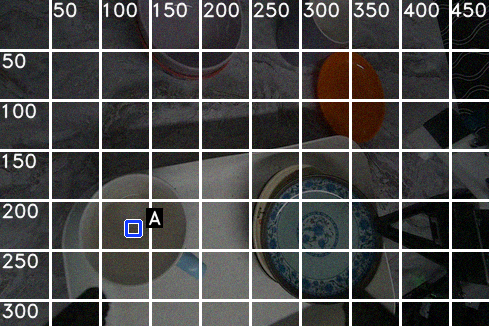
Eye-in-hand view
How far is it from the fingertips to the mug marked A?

About 223 mm.

